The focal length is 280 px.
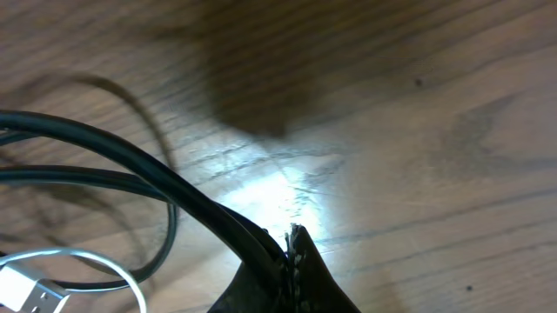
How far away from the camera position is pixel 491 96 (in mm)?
123

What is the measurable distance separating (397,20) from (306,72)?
4.1 centimetres

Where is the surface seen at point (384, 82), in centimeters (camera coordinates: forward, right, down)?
(12.0, 4.6, -3.1)

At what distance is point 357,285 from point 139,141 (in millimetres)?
139

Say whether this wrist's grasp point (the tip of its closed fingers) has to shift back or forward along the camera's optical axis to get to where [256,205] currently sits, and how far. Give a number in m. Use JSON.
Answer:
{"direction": "forward", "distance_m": 0.045}

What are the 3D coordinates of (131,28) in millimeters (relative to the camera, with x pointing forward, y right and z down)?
(109, -56, -50)

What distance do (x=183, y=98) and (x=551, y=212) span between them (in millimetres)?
193

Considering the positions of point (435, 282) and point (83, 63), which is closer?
point (83, 63)

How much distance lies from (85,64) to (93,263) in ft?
0.341

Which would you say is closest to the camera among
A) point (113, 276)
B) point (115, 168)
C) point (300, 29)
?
point (300, 29)

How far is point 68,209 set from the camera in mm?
138

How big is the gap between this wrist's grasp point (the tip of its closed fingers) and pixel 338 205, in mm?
57

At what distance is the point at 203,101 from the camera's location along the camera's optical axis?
12.1cm

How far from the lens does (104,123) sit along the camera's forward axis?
0.122 metres

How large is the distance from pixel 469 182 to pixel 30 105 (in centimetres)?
20.4

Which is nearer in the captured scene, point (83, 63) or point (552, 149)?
point (83, 63)

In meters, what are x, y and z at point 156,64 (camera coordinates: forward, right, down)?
(0.114, -0.049, -0.037)

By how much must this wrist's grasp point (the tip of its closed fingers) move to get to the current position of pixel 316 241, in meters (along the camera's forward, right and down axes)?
(0.054, 0.022, 0.011)

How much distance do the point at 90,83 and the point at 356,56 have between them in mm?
111

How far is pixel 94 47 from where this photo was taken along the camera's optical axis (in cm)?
11.1

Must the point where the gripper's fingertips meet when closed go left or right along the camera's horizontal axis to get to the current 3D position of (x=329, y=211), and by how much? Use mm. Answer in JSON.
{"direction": "right", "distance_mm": 27}

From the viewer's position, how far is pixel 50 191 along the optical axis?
134 mm

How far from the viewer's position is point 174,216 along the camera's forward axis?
141 mm

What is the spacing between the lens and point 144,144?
127 millimetres

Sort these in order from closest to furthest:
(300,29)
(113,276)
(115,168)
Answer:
(300,29) → (115,168) → (113,276)

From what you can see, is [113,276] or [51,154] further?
[113,276]

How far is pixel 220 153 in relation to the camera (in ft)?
0.425
